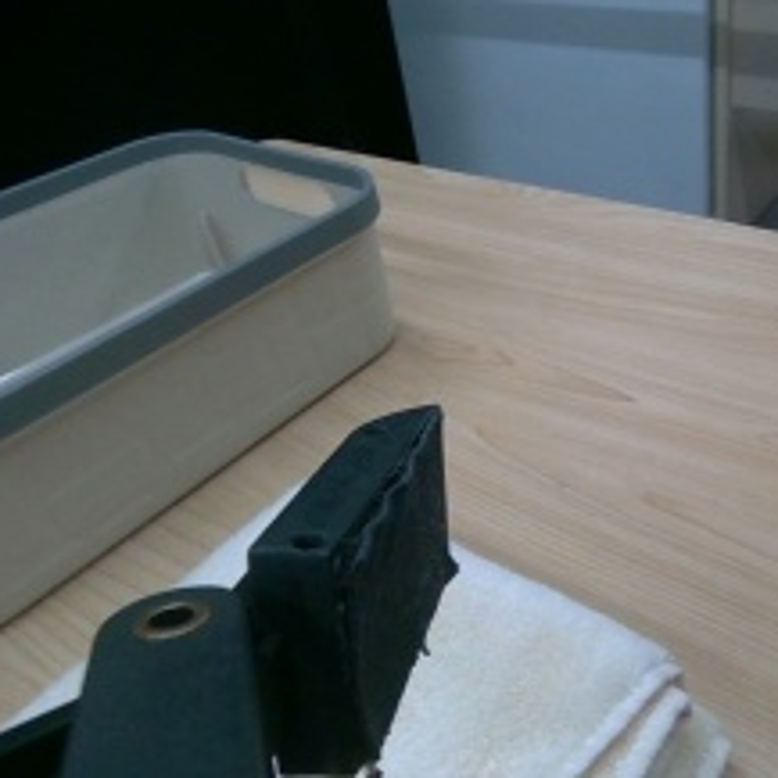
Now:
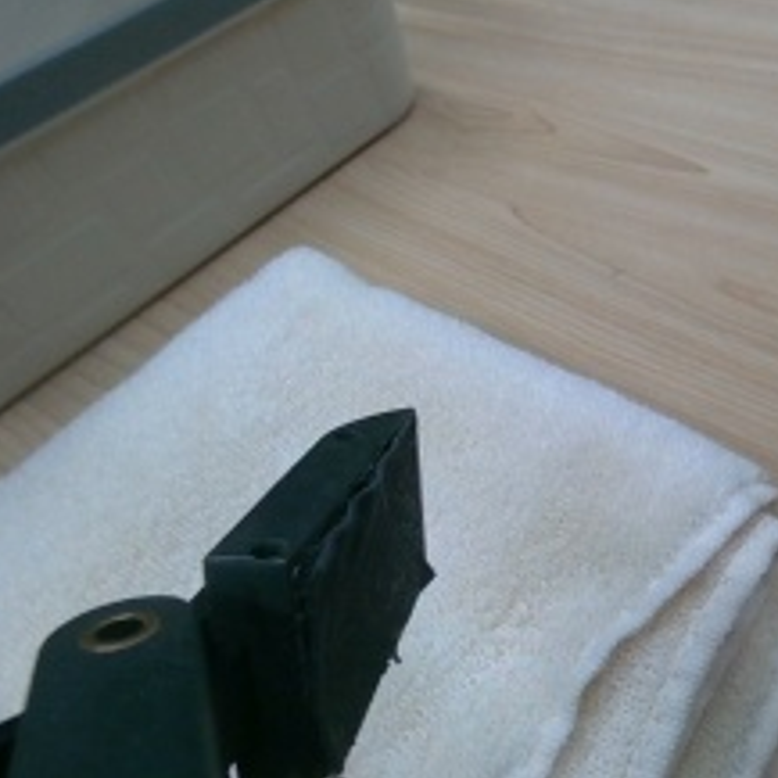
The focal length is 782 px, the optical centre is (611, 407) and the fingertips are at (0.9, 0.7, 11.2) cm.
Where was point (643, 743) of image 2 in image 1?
out of view
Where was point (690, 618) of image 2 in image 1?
[616, 767]
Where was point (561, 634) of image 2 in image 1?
out of view
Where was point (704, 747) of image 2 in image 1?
out of view
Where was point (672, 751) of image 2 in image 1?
out of view
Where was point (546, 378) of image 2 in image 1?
[509, 581]
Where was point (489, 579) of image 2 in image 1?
[467, 741]
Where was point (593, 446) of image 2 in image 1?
[545, 636]
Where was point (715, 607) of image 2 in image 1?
[634, 758]
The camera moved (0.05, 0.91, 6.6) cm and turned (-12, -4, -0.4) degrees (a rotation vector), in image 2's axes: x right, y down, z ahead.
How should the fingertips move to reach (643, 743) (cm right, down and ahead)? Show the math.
Match in image 1: out of view, so can't triangulate
Depth ~ 13.2 cm
Right of the camera = (x - centre x) * depth / focal length = (643 - 611) * 13.2 / 782 = 0.5 cm
Down from the camera = (y - centre y) * depth / focal length = (743 - 407) * 13.2 / 782 = 5.7 cm
Offset = (right, down, depth) - fingertips = (0.5, 5.7, 13.2) - (0.9, 0.7, 11.2) = (-0.4, 5.0, 2.0) cm
Between the fingers? no
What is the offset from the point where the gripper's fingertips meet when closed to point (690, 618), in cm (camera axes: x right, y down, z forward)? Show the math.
Match in image 1: (616, 767)
Lens distortion: small, but the parallax is too slight for a reliable depth
Depth ~ 13.9 cm
Right of the camera = (x - centre x) * depth / focal length = (690 - 611) * 13.9 / 782 = 1.4 cm
Down from the camera = (y - centre y) * depth / focal length = (618 - 407) * 13.9 / 782 = 3.8 cm
Offset = (right, down, depth) - fingertips = (1.4, 3.8, 13.9) - (0.9, 0.7, 11.2) = (0.5, 3.1, 2.7) cm
Between the fingers? no
